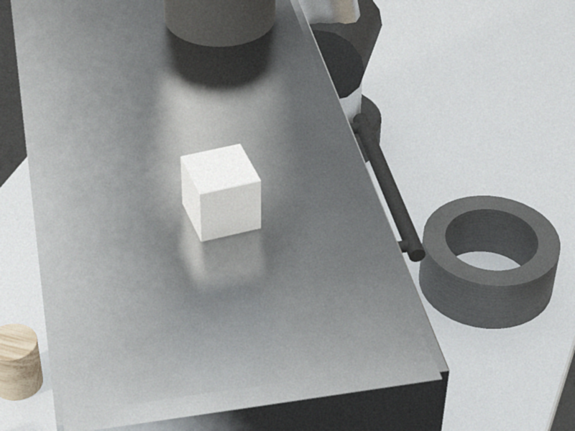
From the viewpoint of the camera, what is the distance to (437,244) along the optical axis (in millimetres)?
1117

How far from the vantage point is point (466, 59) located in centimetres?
140.9

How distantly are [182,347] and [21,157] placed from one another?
2.012 m

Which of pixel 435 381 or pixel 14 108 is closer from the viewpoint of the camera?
pixel 435 381

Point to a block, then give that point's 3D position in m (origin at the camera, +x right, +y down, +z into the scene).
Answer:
(221, 192), at (-0.036, -0.012, 0.745)

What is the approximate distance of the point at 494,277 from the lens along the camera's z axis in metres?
1.088

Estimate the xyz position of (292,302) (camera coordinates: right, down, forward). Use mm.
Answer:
(3, 46, 727)

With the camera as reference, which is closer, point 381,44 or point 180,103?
point 180,103

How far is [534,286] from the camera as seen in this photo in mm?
1093

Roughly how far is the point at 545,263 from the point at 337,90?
9.62 inches

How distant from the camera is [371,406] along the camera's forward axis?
2.258 ft

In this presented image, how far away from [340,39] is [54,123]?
1.282ft

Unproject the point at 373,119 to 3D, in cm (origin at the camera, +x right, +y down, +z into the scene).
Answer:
(7.9, -8.8, 126.8)

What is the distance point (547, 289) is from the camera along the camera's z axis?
1113 mm

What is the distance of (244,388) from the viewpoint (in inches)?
26.73

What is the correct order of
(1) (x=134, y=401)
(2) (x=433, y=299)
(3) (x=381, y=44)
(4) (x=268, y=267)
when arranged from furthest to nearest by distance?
(3) (x=381, y=44)
(2) (x=433, y=299)
(4) (x=268, y=267)
(1) (x=134, y=401)

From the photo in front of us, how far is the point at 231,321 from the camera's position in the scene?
2.347ft

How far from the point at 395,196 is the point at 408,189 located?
1.134ft
